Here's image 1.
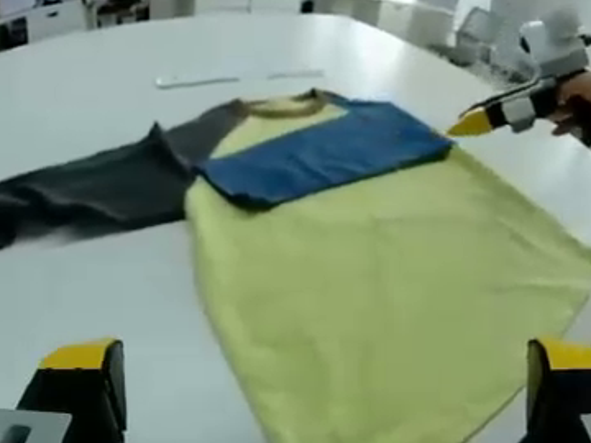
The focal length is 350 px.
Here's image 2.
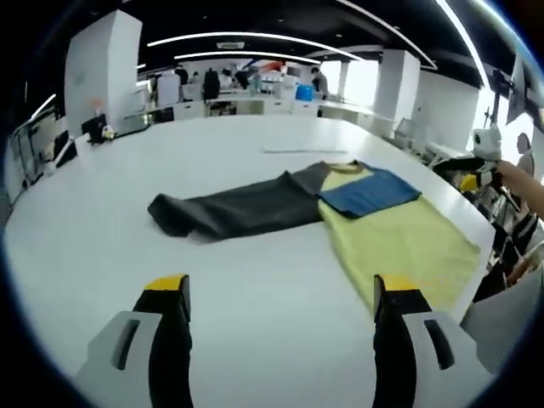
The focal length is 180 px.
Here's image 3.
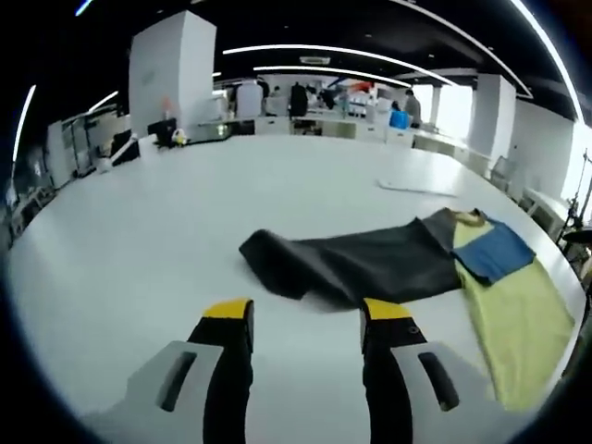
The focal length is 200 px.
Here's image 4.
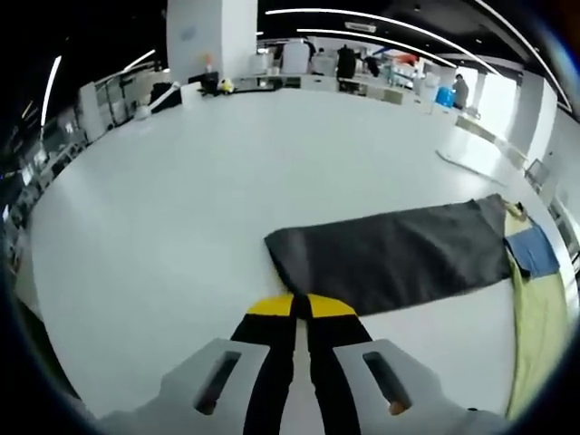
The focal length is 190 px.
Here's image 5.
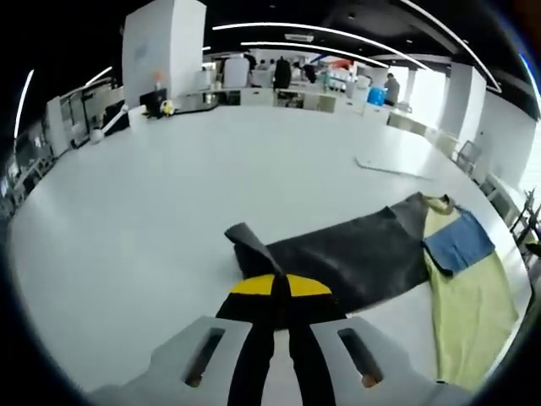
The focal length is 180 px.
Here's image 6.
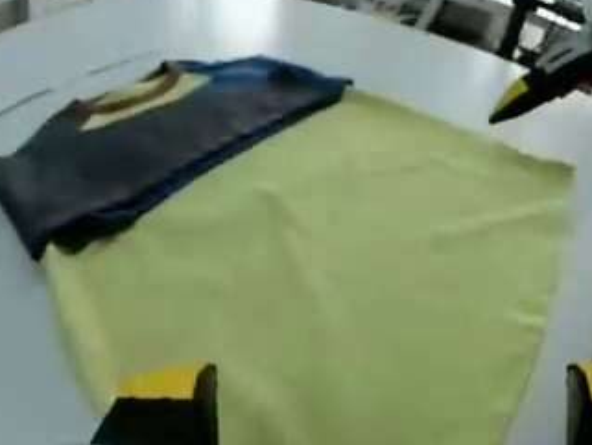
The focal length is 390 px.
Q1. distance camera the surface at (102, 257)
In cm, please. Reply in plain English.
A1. About 20.3 centimeters.

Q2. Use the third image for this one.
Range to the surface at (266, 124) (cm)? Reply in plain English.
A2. Approximately 202.1 centimeters.

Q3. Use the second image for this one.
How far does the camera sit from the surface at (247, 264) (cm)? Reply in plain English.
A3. It's roughly 20.6 centimeters from the lens.

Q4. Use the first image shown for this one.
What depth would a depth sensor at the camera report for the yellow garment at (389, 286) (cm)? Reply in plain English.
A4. Close to 24.1 centimeters.

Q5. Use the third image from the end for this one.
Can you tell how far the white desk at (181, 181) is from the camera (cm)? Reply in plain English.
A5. The white desk at (181, 181) sits about 24.0 centimeters away.

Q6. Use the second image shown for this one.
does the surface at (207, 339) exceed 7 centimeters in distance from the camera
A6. Yes

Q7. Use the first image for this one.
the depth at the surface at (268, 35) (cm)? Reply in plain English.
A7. Roughly 76.9 centimeters.

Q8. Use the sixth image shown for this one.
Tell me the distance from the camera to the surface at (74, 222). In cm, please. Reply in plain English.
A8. 21.4 centimeters from the camera.

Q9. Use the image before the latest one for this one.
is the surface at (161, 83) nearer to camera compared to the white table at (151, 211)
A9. No

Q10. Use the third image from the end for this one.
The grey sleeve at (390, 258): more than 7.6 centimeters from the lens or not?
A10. Yes

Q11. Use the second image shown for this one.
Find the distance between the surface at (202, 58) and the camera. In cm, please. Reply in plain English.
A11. I'd estimate 447.3 centimeters.

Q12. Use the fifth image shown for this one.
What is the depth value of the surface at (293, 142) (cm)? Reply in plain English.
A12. About 46.4 centimeters.

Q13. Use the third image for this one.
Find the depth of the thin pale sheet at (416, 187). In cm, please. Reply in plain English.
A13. That's 44.1 centimeters.

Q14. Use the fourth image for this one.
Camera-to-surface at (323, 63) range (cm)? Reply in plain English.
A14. The depth is 169.0 centimeters.

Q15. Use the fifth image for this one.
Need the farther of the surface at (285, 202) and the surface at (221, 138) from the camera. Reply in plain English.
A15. The surface at (221, 138), it's more distant.

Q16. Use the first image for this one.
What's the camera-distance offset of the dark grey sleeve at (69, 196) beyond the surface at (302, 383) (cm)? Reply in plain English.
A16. Close to 8.3 centimeters.

